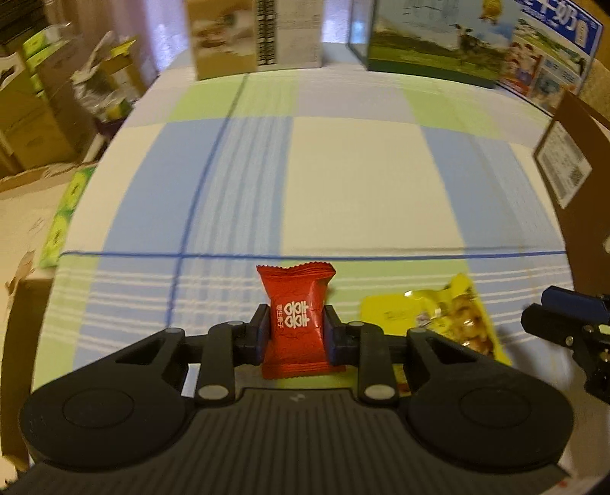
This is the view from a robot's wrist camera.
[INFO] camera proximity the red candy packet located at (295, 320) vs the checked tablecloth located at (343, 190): The red candy packet
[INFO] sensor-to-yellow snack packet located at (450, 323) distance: 15.3 cm
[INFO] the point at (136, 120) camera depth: 28.9 cm
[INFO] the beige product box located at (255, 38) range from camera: 30.4 cm
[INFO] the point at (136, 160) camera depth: 25.0 cm
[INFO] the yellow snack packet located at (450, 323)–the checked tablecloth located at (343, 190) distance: 13.4 cm
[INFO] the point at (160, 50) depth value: 103.1 cm
